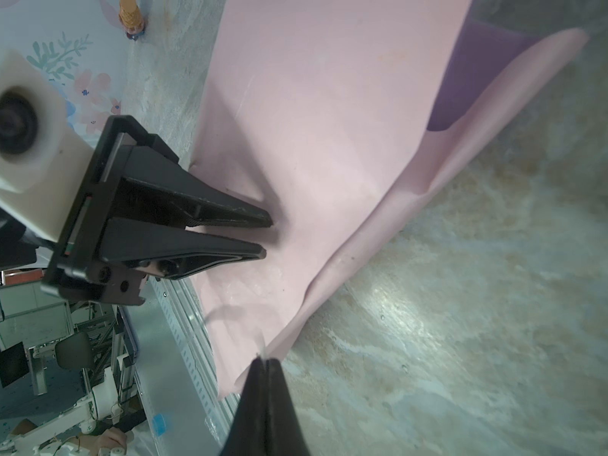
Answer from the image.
**Question:** If you stretched a string from the point at (x=480, y=379) straight to the paper at (x=314, y=158), how long would it be?
(A) 36 cm (B) 15 cm (C) 23 cm (D) 55 cm
**Answer:** B

**Question:** Depth-wise, the point at (x=213, y=69) or the paper at (x=314, y=158): which comes first?
(A) the paper at (x=314, y=158) (B) the point at (x=213, y=69)
**Answer:** A

**Question:** distance from the point at (x=361, y=325) to the point at (x=213, y=69)?
(A) 40 cm (B) 20 cm (C) 9 cm (D) 83 cm
**Answer:** B

**Question:** How far into the scene is the point at (x=544, y=166), counting from the camera?
(A) 1 cm (B) 3 cm (C) 13 cm (D) 6 cm
**Answer:** C

**Question:** How far do you reckon the point at (x=34, y=75) is from the point at (x=330, y=440)?
(A) 31 cm (B) 46 cm
**Answer:** A

